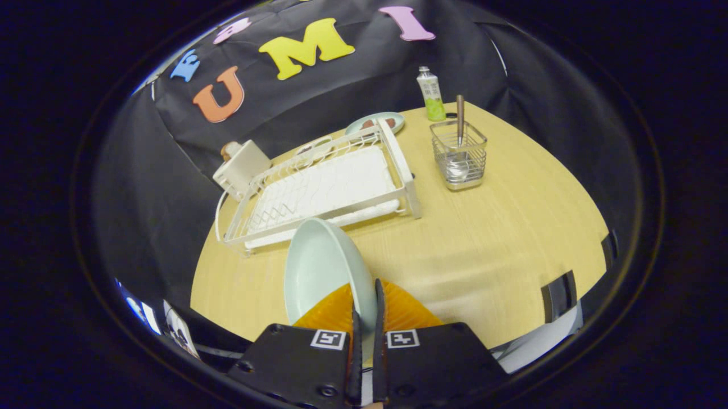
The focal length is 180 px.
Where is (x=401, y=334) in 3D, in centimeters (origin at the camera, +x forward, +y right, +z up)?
(6.4, 1.5, -6.7)

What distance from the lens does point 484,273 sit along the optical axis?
182mm

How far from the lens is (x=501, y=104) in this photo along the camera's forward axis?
55.8 centimetres

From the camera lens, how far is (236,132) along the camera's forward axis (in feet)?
2.072

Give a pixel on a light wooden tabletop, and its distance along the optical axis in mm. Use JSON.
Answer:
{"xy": [483, 249], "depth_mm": 205}

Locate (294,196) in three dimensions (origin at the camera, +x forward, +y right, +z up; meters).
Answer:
(0.416, -0.180, 0.035)

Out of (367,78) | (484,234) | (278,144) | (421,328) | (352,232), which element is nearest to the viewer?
(421,328)

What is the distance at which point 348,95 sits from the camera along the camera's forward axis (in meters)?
0.607

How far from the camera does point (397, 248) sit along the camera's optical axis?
9.92 inches

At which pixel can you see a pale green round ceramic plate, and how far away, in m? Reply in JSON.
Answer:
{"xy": [318, 272], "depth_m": 0.218}

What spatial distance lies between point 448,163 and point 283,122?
0.735m

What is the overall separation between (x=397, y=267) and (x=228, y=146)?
66.4 centimetres

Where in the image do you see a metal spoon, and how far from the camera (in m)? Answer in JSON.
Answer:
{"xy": [460, 128], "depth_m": 0.250}

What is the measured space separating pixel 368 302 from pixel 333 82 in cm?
80.6

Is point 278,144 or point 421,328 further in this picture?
point 278,144

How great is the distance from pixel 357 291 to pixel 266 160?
27.15 inches

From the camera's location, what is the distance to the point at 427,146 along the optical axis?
411 mm

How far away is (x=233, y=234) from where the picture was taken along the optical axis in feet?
1.012

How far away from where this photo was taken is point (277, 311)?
0.236 meters

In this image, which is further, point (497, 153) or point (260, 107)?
point (260, 107)
